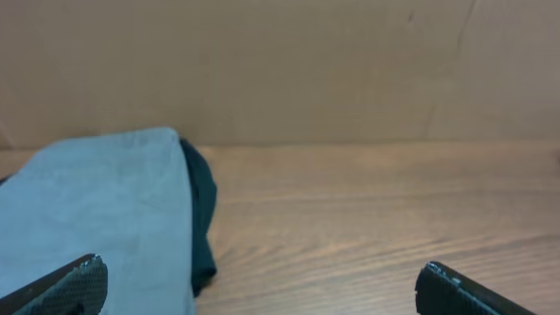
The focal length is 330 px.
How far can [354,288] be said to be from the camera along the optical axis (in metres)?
0.401

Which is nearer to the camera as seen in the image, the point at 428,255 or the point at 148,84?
the point at 428,255

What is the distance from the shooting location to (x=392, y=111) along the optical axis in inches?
25.04

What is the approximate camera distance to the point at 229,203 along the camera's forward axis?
511 mm

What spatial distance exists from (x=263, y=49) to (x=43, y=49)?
34.9cm

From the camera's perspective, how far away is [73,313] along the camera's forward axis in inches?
3.09

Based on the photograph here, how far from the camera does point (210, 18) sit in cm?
49.3

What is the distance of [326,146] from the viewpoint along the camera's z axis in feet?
2.140

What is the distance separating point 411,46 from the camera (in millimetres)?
559

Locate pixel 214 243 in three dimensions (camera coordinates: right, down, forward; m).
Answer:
(-0.090, 0.118, 0.446)

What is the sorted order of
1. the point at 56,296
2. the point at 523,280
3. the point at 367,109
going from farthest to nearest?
the point at 367,109, the point at 523,280, the point at 56,296

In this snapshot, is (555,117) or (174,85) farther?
(555,117)

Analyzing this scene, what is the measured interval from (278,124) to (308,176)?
120 mm

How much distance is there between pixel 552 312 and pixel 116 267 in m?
0.507

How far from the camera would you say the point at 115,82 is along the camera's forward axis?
54.1 centimetres

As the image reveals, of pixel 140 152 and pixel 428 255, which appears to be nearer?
pixel 428 255

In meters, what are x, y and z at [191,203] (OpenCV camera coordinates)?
(-0.125, 0.065, 0.456)

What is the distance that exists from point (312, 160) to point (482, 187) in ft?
0.961

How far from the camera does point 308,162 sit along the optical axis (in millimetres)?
608

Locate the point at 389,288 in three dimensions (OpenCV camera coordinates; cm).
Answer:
(13.3, 15.9, 40.4)

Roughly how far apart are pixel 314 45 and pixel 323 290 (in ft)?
1.213

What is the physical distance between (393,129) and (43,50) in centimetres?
63.2

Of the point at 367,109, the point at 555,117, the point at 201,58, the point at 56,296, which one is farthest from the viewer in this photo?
the point at 555,117
